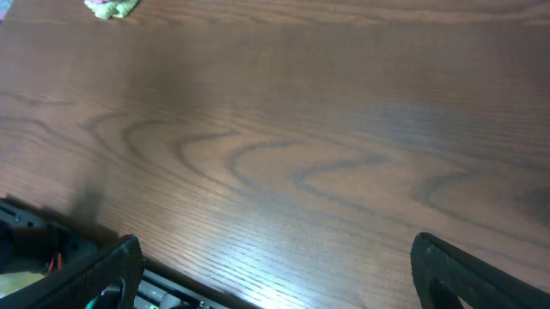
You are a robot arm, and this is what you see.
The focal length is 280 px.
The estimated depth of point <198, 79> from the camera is 442 mm.
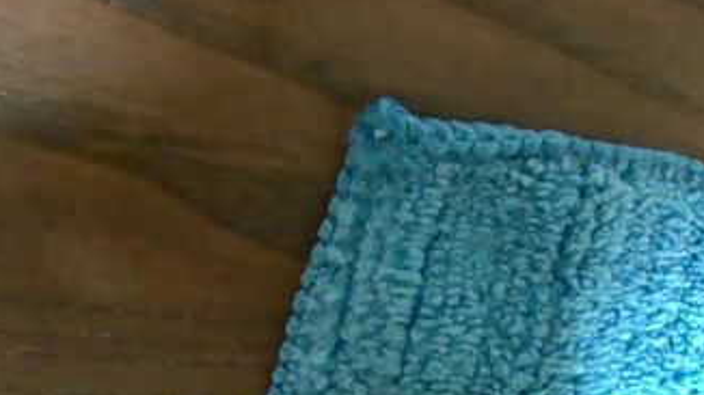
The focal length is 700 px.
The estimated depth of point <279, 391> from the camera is 85 mm.
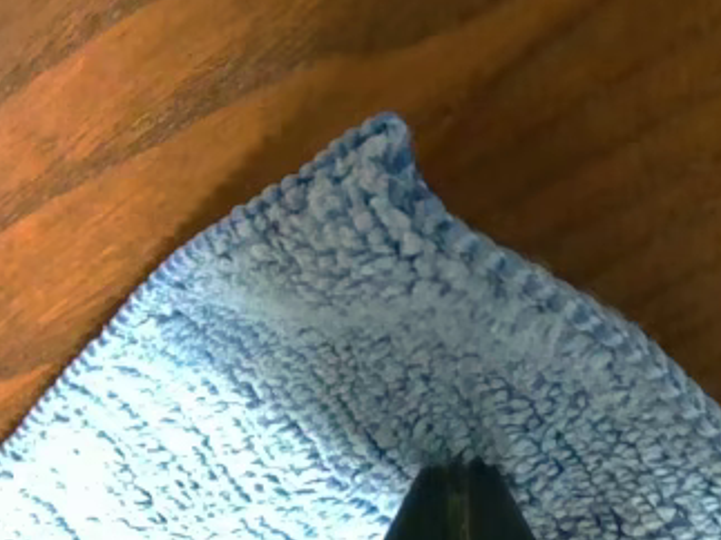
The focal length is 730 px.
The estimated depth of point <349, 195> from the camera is 83 mm.
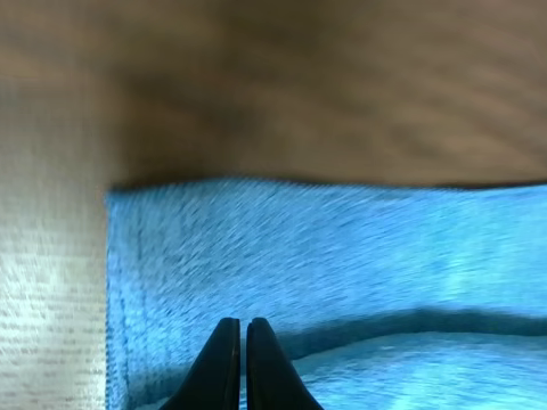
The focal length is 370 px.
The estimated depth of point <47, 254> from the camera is 123 mm.
